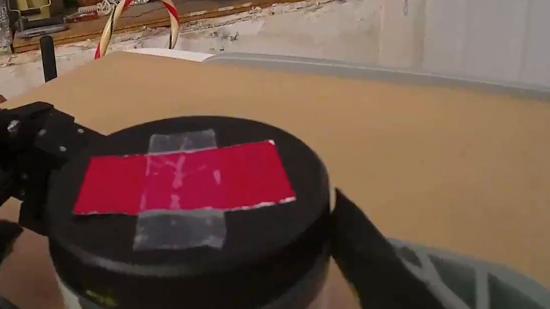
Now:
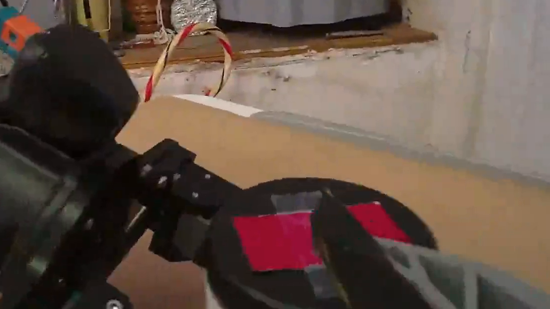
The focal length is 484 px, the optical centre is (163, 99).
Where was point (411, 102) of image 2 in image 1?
[356, 49]
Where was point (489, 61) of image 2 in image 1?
[428, 2]
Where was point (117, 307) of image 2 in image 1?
moved
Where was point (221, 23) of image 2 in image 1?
out of view
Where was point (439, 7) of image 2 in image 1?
out of view
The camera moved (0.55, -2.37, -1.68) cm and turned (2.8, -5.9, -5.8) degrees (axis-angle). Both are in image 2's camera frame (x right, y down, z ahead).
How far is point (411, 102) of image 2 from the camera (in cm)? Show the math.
In image 1: (356, 49)
Lens distortion: too large to triangulate
Depth ≈ 148.5 cm
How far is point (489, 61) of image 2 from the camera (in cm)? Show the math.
In image 1: (428, 2)
Lens distortion: too large to triangulate
Depth ≈ 128.1 cm
